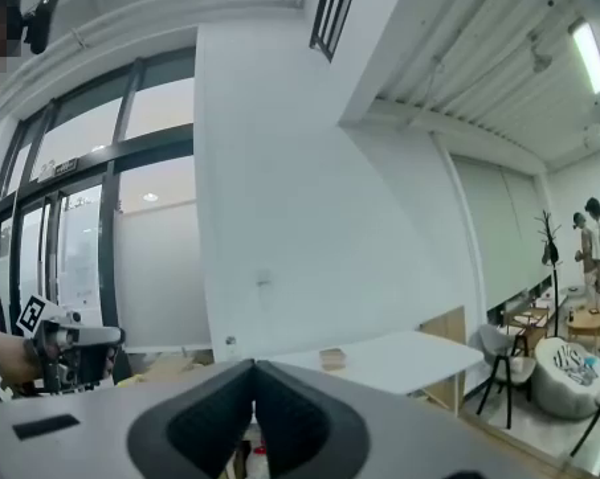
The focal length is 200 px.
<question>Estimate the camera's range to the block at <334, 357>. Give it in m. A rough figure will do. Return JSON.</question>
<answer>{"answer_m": 0.9}</answer>
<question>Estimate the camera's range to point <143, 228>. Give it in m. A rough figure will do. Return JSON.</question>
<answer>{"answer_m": 1.4}</answer>
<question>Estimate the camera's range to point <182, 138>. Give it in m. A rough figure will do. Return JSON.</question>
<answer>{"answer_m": 1.5}</answer>
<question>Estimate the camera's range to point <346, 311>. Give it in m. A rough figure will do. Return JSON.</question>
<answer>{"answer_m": 1.3}</answer>
